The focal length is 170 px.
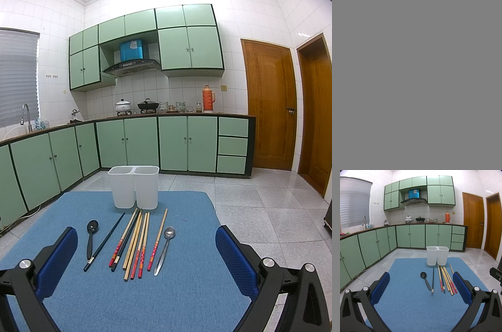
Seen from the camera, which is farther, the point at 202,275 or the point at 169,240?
the point at 169,240

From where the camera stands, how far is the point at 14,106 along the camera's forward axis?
1322 mm

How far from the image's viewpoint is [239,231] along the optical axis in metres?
1.09

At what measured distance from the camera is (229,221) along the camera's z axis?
3.969ft

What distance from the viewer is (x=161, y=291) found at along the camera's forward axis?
241 mm

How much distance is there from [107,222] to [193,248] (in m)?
0.25

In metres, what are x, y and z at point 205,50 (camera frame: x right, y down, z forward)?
(0.526, -1.411, 1.705)

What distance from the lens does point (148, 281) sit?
263 mm

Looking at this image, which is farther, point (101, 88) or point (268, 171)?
point (101, 88)

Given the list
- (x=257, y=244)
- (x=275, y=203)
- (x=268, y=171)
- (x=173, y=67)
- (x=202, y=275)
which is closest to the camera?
(x=202, y=275)

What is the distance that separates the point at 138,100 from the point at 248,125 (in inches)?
65.66

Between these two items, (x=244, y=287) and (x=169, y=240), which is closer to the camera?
(x=244, y=287)

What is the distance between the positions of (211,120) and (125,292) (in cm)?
191.2

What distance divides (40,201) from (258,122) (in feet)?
9.77

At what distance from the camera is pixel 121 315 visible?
18.7cm

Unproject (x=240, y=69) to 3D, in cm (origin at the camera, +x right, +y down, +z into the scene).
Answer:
(112.8, -142.2, 204.6)

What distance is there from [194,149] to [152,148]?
1.744ft

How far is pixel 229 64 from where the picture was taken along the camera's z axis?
206.1 cm

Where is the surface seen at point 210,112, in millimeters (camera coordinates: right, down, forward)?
(535, -629, 1907)

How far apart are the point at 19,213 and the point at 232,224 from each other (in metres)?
1.85

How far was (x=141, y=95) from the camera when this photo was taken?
8.215 feet

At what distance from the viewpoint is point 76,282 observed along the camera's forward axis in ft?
0.78

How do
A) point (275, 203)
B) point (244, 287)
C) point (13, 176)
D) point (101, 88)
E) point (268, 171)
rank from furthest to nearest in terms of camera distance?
point (101, 88), point (268, 171), point (275, 203), point (13, 176), point (244, 287)
